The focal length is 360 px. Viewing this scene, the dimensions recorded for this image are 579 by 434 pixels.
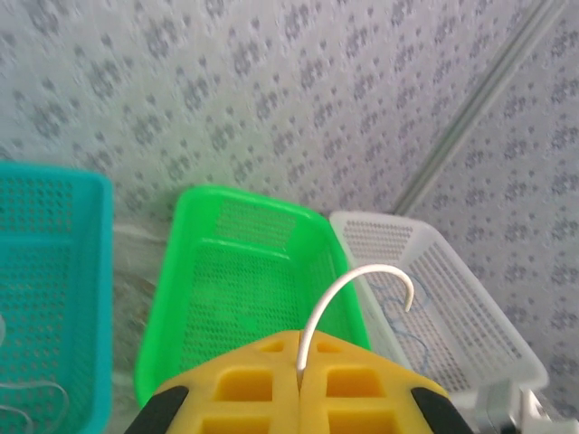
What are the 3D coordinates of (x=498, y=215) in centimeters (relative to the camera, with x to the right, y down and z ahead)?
(44.3, -0.4, 76.2)

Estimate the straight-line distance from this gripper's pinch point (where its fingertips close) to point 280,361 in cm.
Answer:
2.1

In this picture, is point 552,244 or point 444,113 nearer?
point 552,244

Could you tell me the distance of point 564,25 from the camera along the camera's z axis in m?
0.65

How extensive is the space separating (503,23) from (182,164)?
25.82 inches

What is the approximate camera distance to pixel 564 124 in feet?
2.16

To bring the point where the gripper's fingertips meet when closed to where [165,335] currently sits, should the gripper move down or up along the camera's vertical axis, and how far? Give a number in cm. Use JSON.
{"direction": "down", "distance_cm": 9.3}

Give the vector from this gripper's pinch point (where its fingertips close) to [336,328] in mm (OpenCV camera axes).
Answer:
(57, 116, 388)

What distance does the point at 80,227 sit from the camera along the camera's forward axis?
0.50 meters

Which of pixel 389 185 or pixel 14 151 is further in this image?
pixel 389 185

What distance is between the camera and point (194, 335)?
0.47 m

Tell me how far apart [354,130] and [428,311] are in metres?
0.38

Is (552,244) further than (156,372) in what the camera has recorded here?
Yes

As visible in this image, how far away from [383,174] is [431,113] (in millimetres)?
168

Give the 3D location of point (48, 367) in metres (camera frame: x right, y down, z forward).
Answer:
(-0.263, 0.161, 0.376)

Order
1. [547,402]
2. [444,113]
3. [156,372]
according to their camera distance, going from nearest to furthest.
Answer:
[156,372], [547,402], [444,113]

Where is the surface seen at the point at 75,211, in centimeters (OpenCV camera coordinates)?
(-30.3, -0.9, 48.8)

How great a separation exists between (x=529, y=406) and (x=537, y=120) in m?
0.67

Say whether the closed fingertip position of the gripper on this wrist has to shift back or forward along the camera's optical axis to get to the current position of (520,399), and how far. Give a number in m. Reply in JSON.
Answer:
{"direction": "forward", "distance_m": 0.121}

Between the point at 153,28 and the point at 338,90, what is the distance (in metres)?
0.31

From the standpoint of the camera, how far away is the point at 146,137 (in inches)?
20.22

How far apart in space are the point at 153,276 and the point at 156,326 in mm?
172

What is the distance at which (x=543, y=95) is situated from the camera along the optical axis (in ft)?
2.25

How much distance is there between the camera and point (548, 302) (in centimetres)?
68.9

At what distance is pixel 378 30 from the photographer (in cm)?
56.3

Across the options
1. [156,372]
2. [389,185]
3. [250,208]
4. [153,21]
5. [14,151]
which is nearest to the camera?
[156,372]

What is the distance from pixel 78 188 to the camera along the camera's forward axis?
0.47 metres
